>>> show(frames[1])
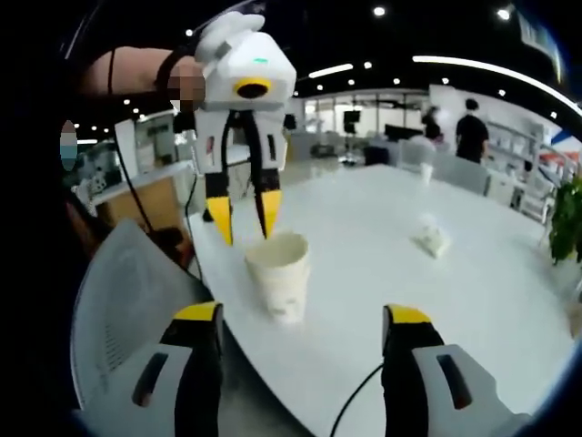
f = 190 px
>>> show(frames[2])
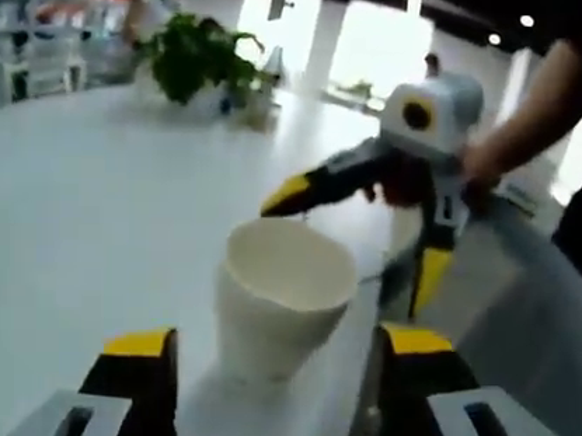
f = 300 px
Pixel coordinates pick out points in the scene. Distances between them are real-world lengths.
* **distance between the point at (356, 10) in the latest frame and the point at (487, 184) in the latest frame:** 5.581 meters
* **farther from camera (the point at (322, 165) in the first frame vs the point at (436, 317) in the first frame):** The point at (322, 165) in the first frame
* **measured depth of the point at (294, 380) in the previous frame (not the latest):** 0.163 meters
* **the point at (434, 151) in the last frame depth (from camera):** 0.211 meters
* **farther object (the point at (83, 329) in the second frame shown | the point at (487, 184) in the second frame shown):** The point at (487, 184) in the second frame shown
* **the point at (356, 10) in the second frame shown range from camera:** 4.336 meters
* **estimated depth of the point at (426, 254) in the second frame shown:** 0.196 meters
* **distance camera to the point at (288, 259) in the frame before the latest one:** 0.242 meters
